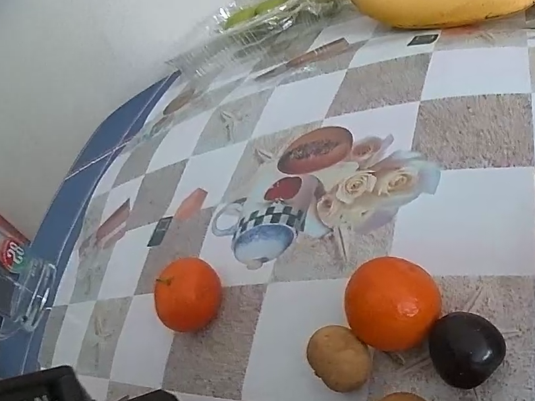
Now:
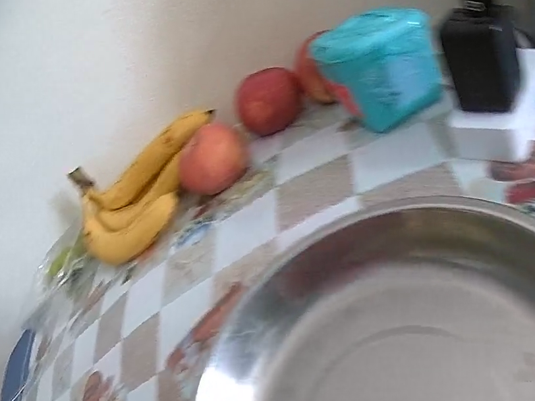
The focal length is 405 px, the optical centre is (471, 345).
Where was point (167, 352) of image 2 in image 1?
out of view
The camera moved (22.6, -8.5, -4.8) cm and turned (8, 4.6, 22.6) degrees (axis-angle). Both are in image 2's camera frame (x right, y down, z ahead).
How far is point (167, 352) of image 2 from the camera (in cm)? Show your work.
Match in image 1: out of view, so can't triangulate
Depth by eye ≈ 24.6 cm
